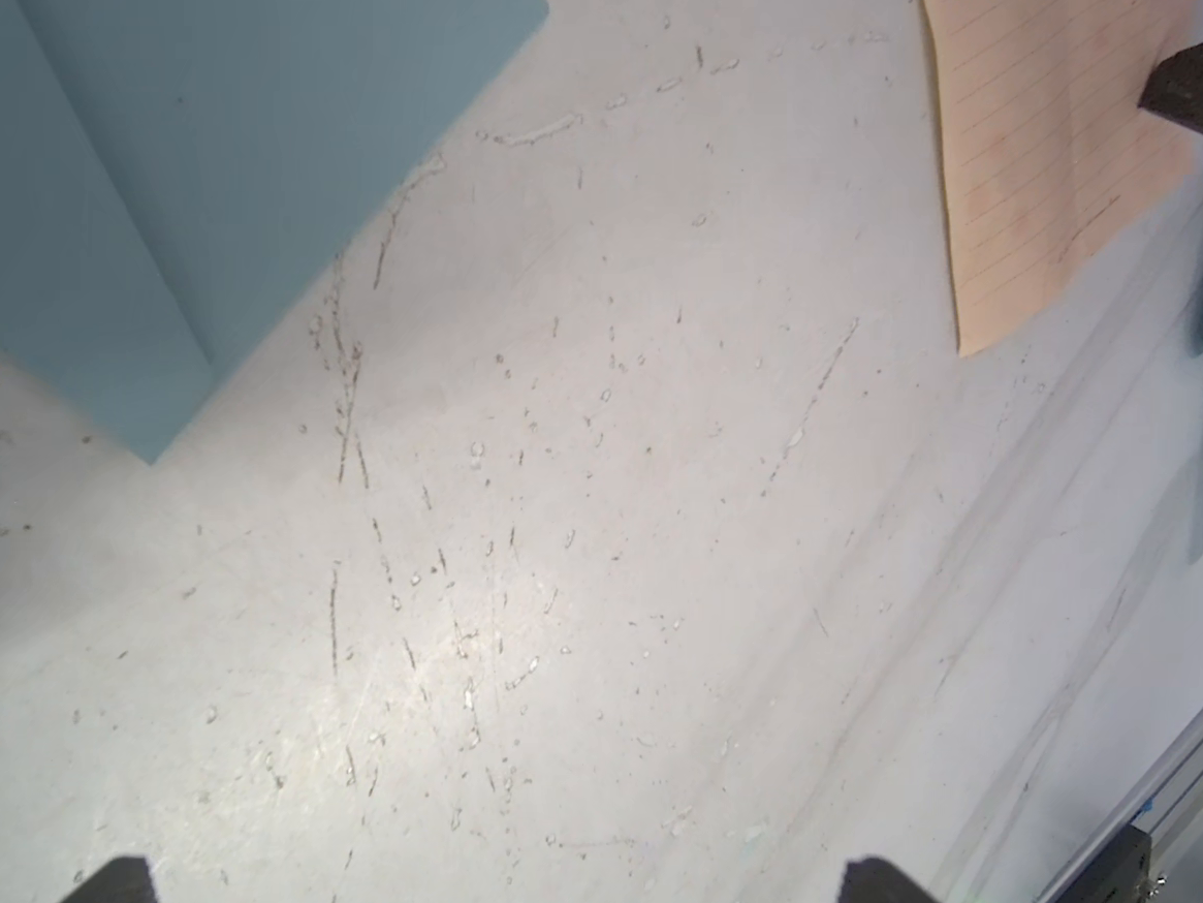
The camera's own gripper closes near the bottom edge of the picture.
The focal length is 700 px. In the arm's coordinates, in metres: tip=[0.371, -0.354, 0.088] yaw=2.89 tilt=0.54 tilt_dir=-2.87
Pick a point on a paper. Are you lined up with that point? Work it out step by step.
Paper: at (1055, 3)
Where the gripper would land: (369, 692)
Gap right in the image ≈ 0.216 m
Gap up in the image ≈ 0.163 m
Image right, in the arm's axes = (cos(yaw), sin(yaw)) = (cos(2.89), sin(2.89)) = (-0.969, 0.249)
Image up, in the arm's axes = (-sin(yaw), cos(yaw)) = (-0.249, -0.969)
Move = gap right × image right + gap up × image up = 0.216 × (-0.969, 0.249) + 0.163 × (-0.249, -0.969) = (-0.250, -0.104) m
Target = tip + move = (0.371, -0.354) + (-0.250, -0.104) = (0.121, -0.458) m
Distance to move = √((-0.250)² + (-0.104)²) = 0.271 m
Lined up (within 0.02 m)? 0.271 ≥ 0.02, so no
